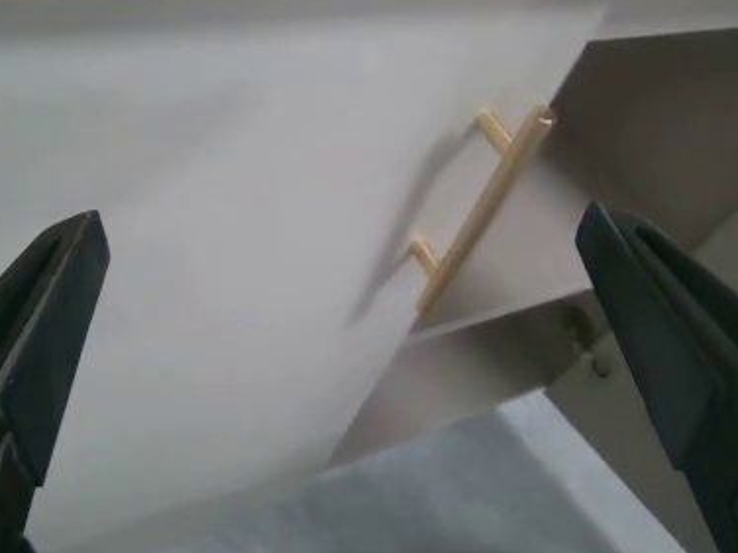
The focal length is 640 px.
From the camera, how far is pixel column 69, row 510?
Roughly 455 mm from the viewpoint.
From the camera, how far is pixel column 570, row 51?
Roughly 291 mm from the viewpoint.
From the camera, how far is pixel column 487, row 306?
Roughly 588 mm from the viewpoint.
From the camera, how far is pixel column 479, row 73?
Roughly 271 mm from the viewpoint.
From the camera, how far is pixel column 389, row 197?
Roughly 317 mm from the viewpoint.
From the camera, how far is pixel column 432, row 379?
Roughly 860 mm from the viewpoint.
